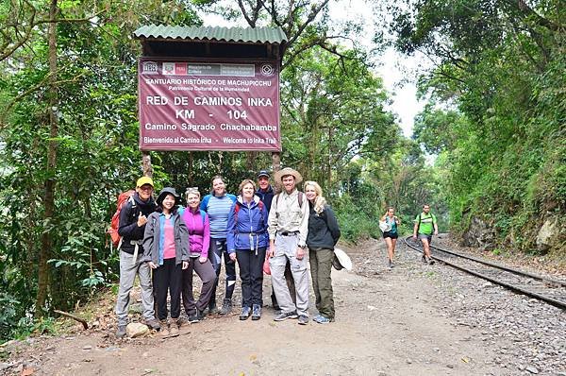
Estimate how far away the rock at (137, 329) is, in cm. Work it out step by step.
Edge pixels: (126, 331), (149, 329)
Real span ≈ 27.6 cm
Span in pixels = sqrt((149 - 126)^2 + (331 - 329)^2) = 23 px
Focal length ≈ 440 px
Distance from the camera = focal length * real span / span in pixels = 440 * 27.6 / 23 = 528.0 cm
